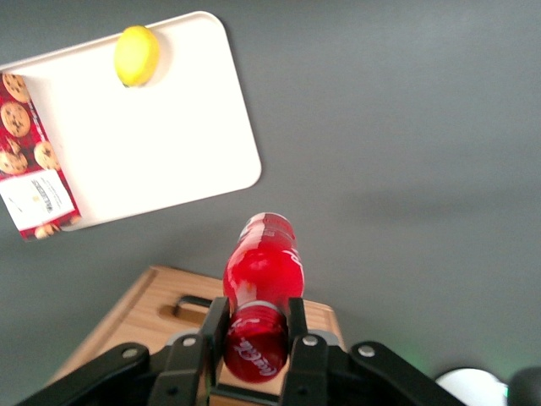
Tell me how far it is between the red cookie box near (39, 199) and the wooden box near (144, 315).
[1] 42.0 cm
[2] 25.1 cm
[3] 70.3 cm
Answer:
2
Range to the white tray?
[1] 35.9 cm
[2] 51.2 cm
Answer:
2
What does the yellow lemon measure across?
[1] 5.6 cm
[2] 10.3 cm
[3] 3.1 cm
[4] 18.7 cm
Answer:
1
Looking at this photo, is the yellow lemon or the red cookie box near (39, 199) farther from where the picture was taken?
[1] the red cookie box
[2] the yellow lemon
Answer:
1
